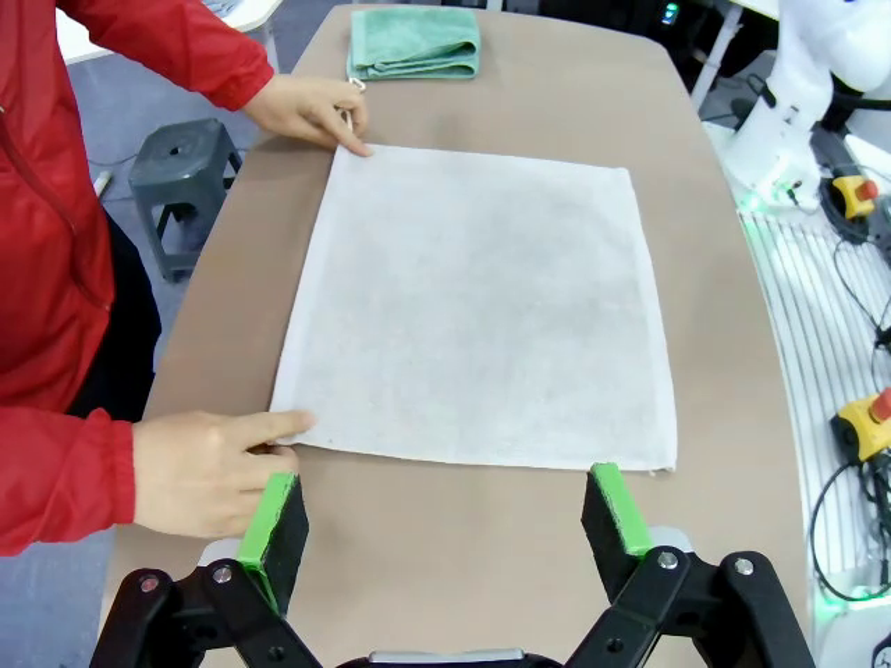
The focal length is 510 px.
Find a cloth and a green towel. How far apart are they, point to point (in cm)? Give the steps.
Cloth: pixel (475, 323), depth ≈ 44.0 cm
Green towel: pixel (397, 42), depth ≈ 63.6 cm
Gap in the image plane ≈ 42.6 cm
Depth gap = 63.6 − 44.0 = 19.6 cm
Straight-line distance = √(gap in the image plane² + depth gap²) = √(42.6² + 19.6²) = 46.9 cm
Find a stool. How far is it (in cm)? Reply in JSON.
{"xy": [177, 174], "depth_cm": 116.1}
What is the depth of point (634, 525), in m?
0.105
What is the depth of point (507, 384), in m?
0.414
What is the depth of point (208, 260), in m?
0.463
